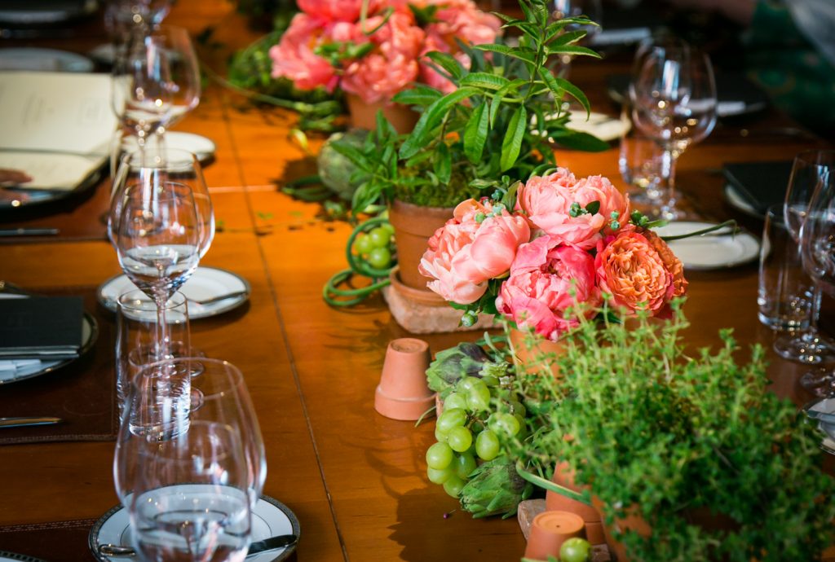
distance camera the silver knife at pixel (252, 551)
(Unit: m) Close to 1.185 meters.
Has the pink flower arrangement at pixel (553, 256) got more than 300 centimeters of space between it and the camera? No
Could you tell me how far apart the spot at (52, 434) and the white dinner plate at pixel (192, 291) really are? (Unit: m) 0.343 meters
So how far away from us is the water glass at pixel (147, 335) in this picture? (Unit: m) Estimated at 1.396 meters.
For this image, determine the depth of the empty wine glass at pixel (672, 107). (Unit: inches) Looks like 78.8 inches.
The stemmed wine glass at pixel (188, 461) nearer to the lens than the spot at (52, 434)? Yes
